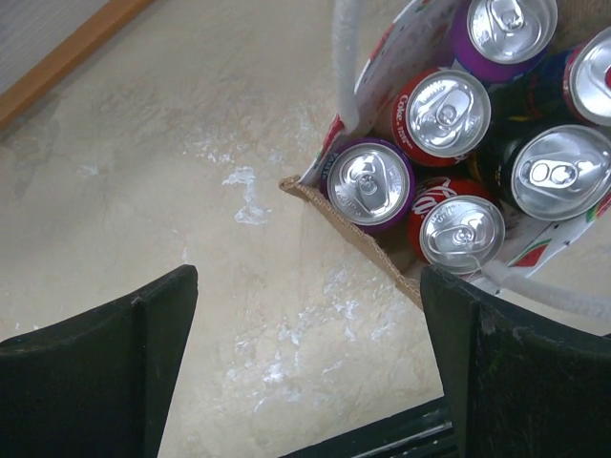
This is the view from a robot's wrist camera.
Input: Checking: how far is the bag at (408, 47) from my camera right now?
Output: 9.4 inches.
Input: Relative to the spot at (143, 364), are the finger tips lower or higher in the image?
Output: Higher.
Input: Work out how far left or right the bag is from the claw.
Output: 2.5 inches to the right.
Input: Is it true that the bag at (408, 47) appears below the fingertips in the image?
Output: No.
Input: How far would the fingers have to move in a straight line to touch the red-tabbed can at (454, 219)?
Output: 5.1 inches.
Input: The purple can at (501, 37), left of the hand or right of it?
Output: Right.
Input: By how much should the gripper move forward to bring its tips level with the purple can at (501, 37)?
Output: 6.2 inches.
